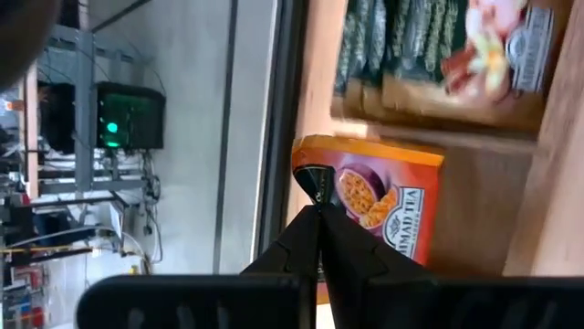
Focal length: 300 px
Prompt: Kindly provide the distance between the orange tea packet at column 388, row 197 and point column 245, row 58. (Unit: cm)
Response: 161.5

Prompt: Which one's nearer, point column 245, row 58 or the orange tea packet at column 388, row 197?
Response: orange tea packet at column 388, row 197

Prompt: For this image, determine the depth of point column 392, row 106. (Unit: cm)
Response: 12.2

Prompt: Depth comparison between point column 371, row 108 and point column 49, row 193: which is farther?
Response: point column 49, row 193

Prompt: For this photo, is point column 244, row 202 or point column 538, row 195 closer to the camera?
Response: point column 538, row 195

